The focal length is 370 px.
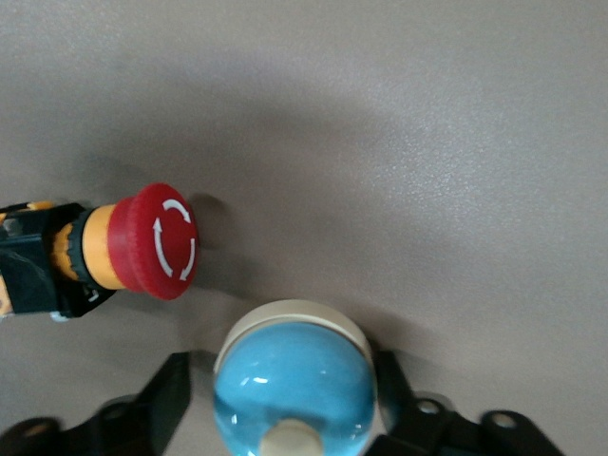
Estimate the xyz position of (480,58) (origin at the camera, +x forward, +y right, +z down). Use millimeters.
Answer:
(124, 59, -58)

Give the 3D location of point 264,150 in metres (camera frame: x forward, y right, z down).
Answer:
(0.133, -0.015, -0.028)

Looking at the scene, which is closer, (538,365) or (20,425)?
(20,425)

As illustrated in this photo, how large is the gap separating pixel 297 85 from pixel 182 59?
0.041 m

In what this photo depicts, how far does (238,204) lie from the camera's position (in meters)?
0.137

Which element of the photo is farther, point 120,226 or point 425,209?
point 425,209

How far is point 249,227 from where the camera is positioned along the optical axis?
139mm

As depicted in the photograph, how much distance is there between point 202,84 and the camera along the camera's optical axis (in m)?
0.128

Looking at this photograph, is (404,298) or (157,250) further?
(404,298)

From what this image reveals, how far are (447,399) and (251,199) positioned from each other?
0.379ft

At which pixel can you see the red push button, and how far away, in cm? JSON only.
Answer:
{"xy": [153, 240], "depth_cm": 11.1}

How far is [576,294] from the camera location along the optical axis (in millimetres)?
141

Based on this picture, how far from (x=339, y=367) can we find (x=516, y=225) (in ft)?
0.273

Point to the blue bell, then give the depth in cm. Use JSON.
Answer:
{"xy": [294, 380], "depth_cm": 11.8}

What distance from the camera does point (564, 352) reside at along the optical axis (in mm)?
146

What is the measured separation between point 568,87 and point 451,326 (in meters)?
0.095

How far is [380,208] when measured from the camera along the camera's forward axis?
136 mm

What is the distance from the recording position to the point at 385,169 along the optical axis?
5.23 inches

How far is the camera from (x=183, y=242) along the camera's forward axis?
127 millimetres
